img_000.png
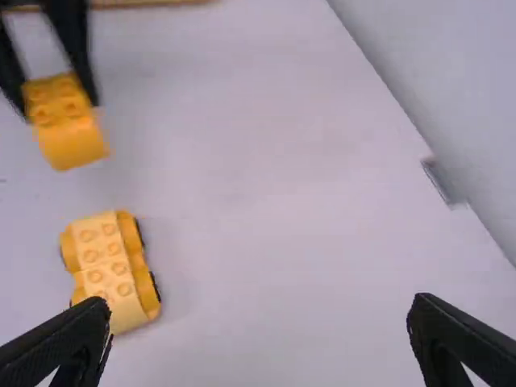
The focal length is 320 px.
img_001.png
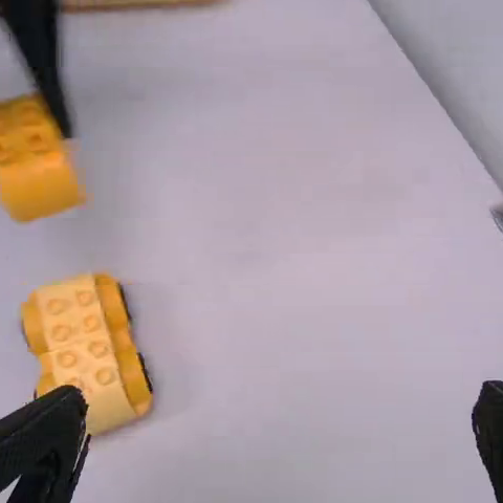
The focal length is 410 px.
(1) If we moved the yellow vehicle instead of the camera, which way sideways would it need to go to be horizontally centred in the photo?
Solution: right
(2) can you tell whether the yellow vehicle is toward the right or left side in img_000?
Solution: left
